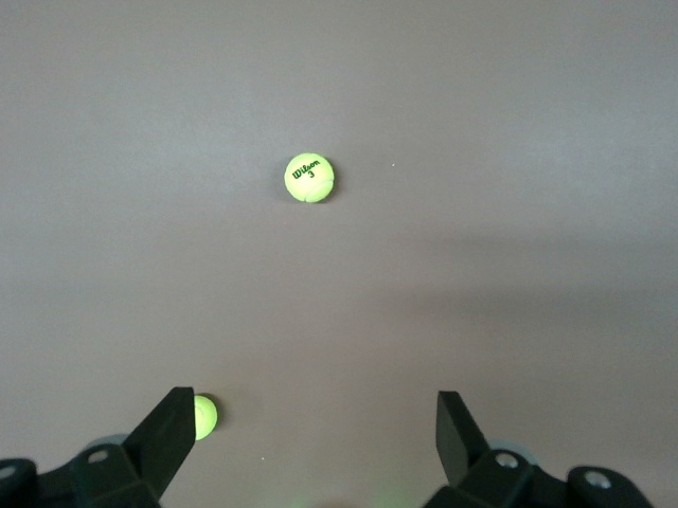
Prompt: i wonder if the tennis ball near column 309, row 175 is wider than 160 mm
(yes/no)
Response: No

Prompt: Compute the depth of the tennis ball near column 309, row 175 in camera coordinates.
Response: Approx. 552 mm

